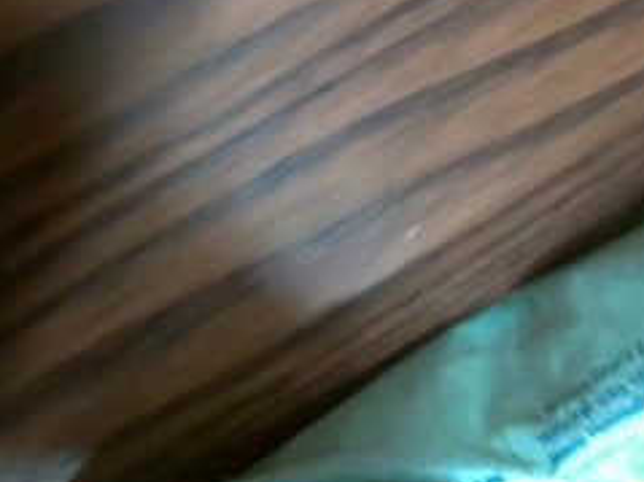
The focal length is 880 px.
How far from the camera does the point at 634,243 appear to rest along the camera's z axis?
0.347 feet

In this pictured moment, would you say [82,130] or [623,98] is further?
[623,98]

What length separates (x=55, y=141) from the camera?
79mm

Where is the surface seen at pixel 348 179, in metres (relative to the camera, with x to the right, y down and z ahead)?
(0.003, -0.007, 0.092)

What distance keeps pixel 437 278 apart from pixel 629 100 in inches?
1.24

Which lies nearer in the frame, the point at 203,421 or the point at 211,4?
the point at 211,4

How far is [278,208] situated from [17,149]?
1.03 inches

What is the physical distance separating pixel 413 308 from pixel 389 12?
36 millimetres

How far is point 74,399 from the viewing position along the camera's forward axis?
9.1cm

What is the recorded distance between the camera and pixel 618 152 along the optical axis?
0.11m

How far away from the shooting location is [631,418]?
0.10 meters

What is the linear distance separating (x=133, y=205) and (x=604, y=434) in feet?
0.19

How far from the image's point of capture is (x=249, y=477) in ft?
0.33

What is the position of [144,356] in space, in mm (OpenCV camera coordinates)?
(-18, 12, 92)

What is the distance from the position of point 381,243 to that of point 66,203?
0.03m

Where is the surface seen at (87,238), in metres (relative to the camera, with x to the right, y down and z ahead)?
(-0.022, 0.000, 0.084)

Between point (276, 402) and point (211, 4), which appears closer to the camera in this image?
point (211, 4)

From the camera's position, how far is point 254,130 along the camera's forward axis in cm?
8.6

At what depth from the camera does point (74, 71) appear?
77 mm

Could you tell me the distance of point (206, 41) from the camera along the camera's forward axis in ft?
0.26

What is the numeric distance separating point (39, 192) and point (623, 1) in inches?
2.58
